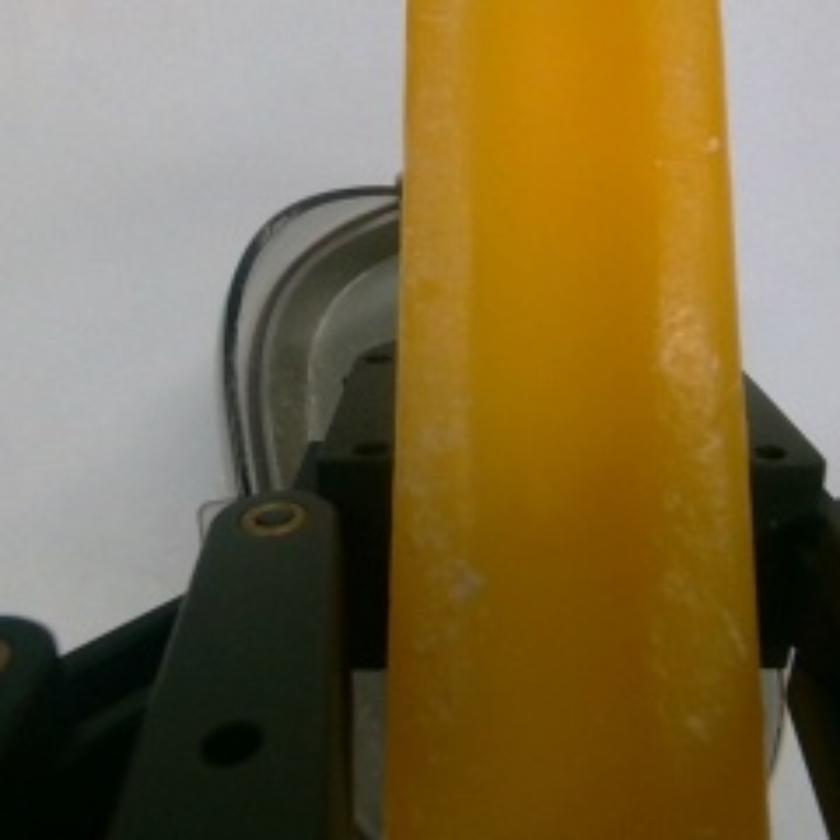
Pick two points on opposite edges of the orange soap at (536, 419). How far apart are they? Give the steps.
Real size ≈ 3.4 cm
Edge pixels: (400, 419), (743, 419)
Size in the image = 743 - 400 = 343 px
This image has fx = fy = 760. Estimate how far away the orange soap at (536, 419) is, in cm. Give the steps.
Distance = focal length * real size / size in the image = 760 * 3.4 / 343 = 7.5 cm
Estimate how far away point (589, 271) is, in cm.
7.5
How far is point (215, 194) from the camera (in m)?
0.18
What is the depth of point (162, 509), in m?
0.17
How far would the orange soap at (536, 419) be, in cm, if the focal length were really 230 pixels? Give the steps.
Distance = focal length * real size / size in the image = 230 * 3.4 / 343 = 2.3 cm
